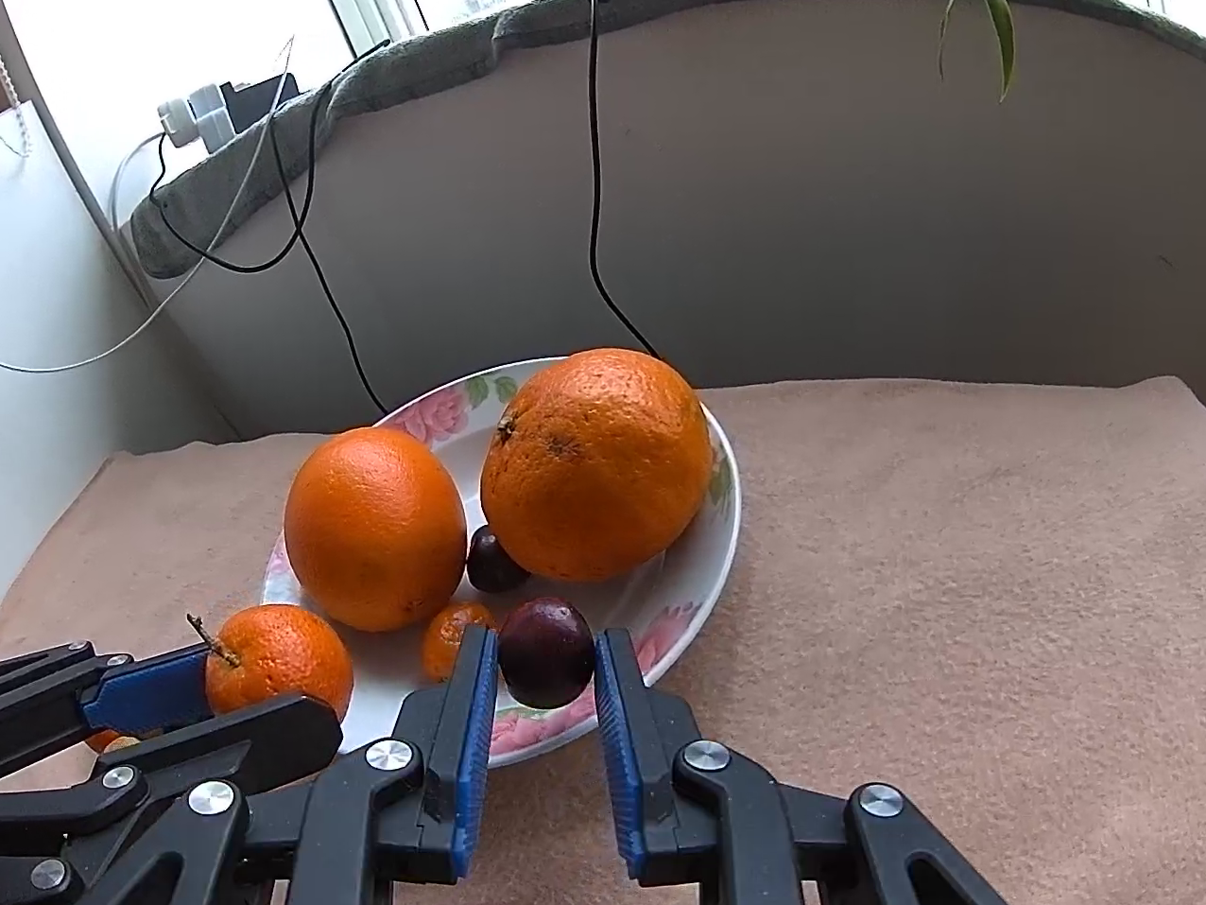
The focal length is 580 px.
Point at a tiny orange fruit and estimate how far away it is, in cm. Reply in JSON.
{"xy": [442, 635], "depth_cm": 17.4}
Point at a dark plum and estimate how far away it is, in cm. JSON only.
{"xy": [547, 652], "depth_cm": 11.6}
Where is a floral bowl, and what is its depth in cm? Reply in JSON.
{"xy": [663, 601], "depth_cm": 15.9}
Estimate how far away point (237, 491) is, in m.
0.33
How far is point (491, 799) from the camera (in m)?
0.16
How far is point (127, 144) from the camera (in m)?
0.43
